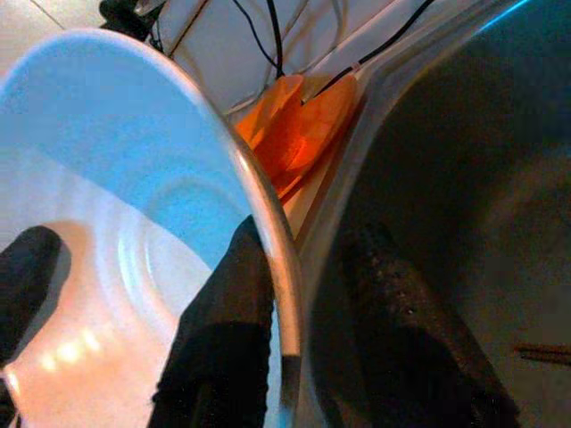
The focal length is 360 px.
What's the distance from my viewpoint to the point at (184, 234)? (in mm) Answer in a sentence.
In camera coordinates, the point at (184, 234) has a depth of 149 millimeters.
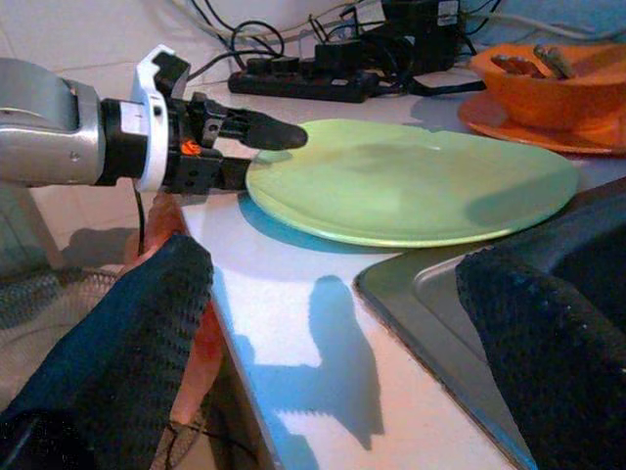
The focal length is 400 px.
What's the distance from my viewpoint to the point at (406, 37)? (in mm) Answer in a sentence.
In camera coordinates, the point at (406, 37) has a depth of 625 millimeters.
